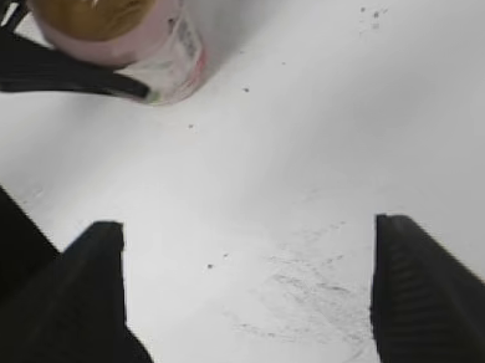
Is it an upward or downward move in the gripper's image to point at the bottle at <121, 5>? Answer: up
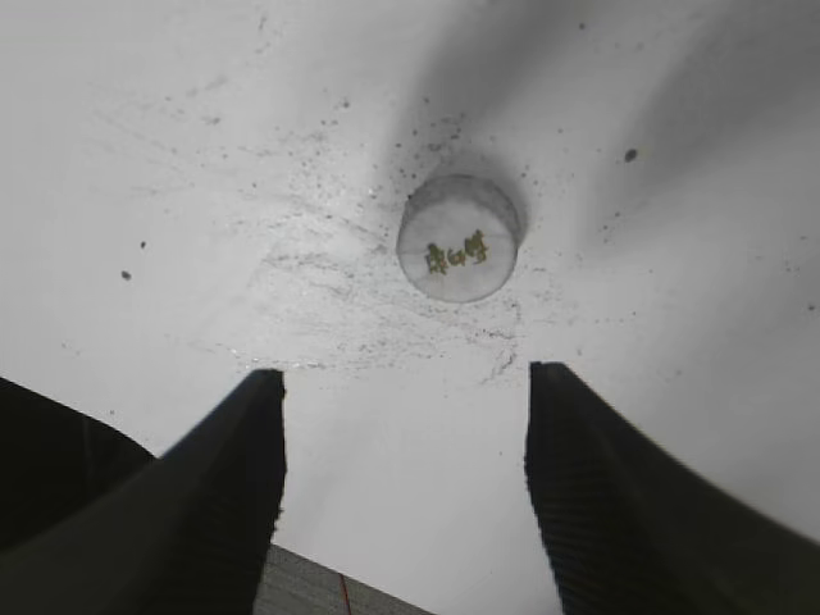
Is it an upward or downward move in the gripper's image to point at the cap? Answer: up
